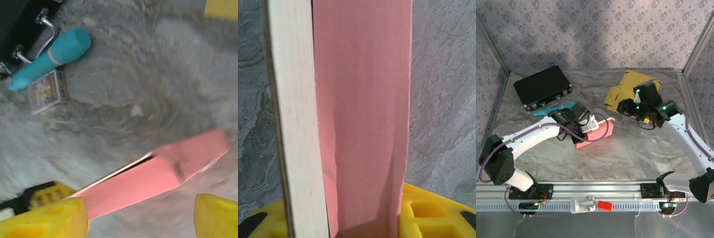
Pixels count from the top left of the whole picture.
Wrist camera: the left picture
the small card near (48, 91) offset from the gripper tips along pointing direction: 36.5 centimetres.
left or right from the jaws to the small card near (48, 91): Left.
